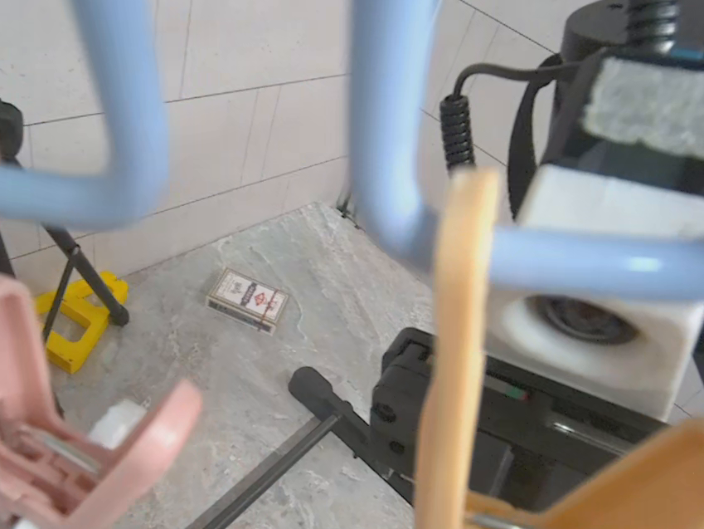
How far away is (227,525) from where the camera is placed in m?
0.45

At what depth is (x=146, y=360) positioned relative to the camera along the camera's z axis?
1.837ft

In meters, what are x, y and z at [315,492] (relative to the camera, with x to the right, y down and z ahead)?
(-0.036, 0.207, 0.508)

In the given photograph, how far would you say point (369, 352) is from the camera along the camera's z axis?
2.268 feet

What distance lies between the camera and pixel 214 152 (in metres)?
0.68

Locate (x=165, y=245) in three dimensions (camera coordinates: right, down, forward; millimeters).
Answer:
(-239, -19, 695)

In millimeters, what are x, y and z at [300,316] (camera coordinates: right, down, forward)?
(-68, 66, 697)

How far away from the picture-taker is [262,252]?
0.77 metres

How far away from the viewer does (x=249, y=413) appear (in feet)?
1.81

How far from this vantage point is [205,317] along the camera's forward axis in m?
0.64

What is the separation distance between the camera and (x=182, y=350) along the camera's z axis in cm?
58.9

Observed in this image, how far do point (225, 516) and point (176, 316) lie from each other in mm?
245

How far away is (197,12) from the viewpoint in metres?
0.57
